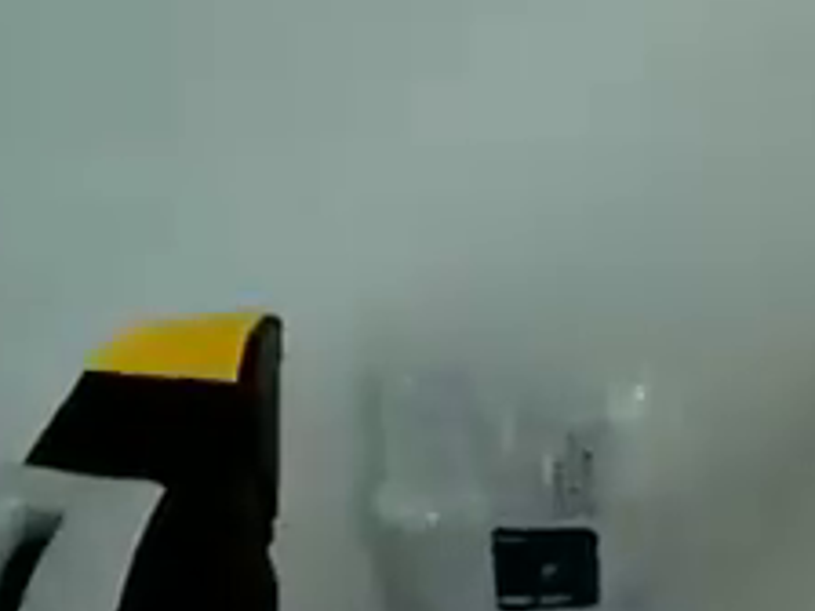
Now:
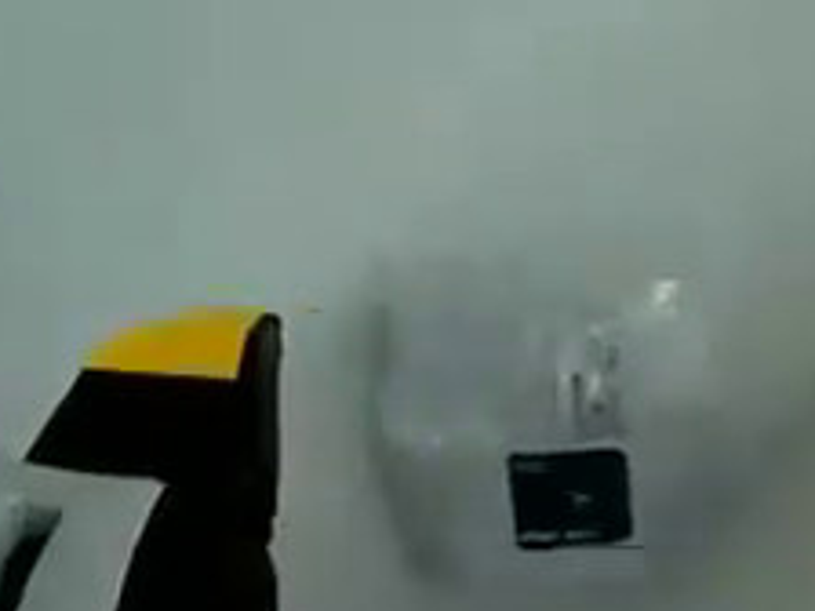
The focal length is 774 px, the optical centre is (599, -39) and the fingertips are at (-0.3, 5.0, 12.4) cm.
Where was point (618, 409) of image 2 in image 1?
[591, 493]
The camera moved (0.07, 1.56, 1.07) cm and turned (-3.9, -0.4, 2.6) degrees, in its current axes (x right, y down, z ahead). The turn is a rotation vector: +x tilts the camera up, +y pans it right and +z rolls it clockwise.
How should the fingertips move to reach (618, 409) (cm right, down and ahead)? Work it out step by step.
Same point in image 1: (591, 493)
Lens distortion: too large to triangulate
Depth by eye ≈ 12.0 cm
Right of the camera ≈ 0.3 cm
Down from the camera ≈ 7.9 cm
From the fingertips = (right, down, depth) - fingertips = (0.3, 7.9, 12.0) - (-0.3, 5.0, 12.4) = (0.6, 2.9, -0.4) cm
Between the fingers? no
